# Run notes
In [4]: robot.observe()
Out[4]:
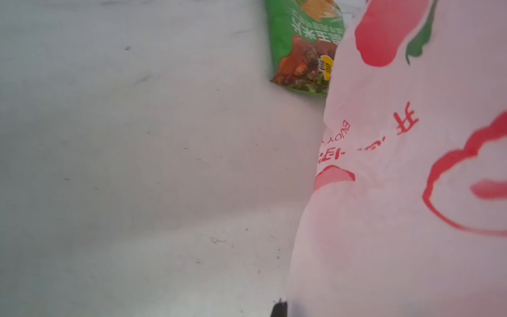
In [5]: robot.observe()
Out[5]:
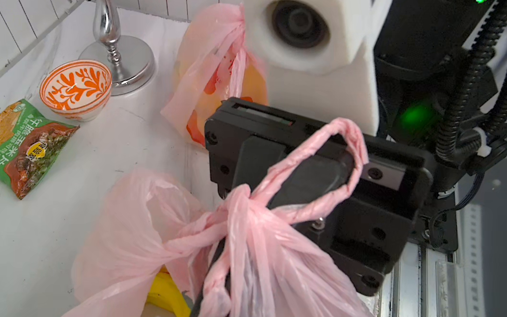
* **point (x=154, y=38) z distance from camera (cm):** 64.3
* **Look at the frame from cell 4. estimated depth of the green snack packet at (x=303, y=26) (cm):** 28.4
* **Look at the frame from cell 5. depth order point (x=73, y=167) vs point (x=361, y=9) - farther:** point (x=73, y=167)
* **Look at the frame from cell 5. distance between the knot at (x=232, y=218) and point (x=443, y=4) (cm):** 14.8
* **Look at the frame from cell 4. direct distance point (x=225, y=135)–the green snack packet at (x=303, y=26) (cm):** 15.1
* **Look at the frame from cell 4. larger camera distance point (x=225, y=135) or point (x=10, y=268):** point (x=225, y=135)
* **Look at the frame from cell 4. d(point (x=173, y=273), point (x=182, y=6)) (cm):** 18.6
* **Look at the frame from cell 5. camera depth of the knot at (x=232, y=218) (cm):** 11.4
